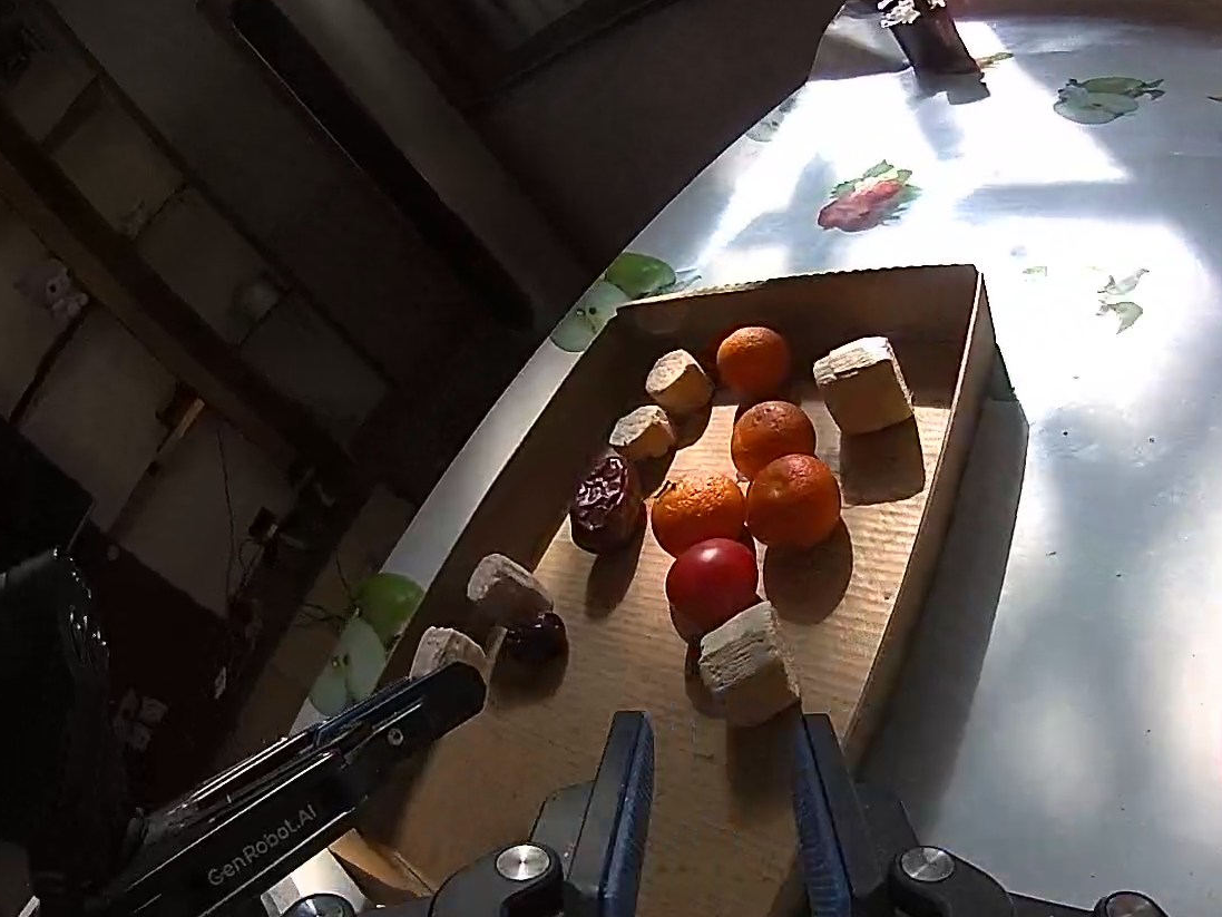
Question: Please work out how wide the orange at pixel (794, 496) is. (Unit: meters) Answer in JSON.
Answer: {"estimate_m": 0.032}

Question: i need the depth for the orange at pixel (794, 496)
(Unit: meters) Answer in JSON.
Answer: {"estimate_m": 0.226}

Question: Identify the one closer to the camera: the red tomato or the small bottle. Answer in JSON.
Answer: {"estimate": "red tomato"}

